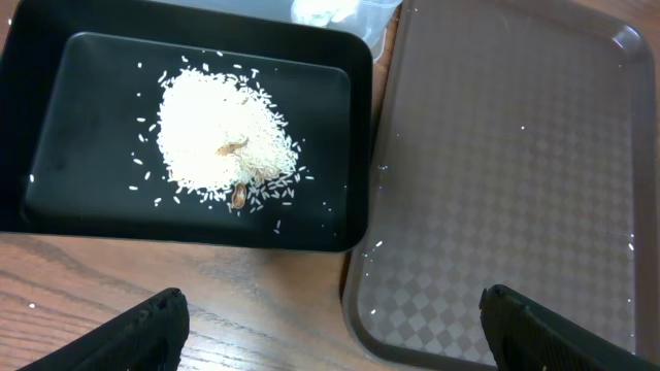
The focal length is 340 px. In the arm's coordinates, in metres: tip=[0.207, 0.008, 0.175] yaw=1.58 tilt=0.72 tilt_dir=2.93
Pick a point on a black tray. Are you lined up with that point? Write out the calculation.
Black tray: at (78, 44)
Where the gripper would land if lowered vertically: (288, 281)
Error right in the picture ≈ -0.187 m
Error up in the picture ≈ 0.194 m
Picture right, in the arm's axes = (cos(yaw), sin(yaw)) = (cos(1.58), sin(1.58)) = (-0.009, 1.000)
Picture up, in the arm's axes = (-sin(yaw), cos(yaw)) = (-1.000, -0.009)
Move = error right × picture right + error up × picture up = -0.187 × (-0.009, 1.000) + 0.194 × (-1.000, -0.009) = (-0.192, -0.189) m
Target = tip + move = (0.207, 0.008) + (-0.192, -0.189) = (0.015, -0.181) m
Length of the move = √((-0.192)² + (-0.189)²) = 0.269 m
Lined up (within 0.02 m)? 0.269 ≥ 0.02, so no
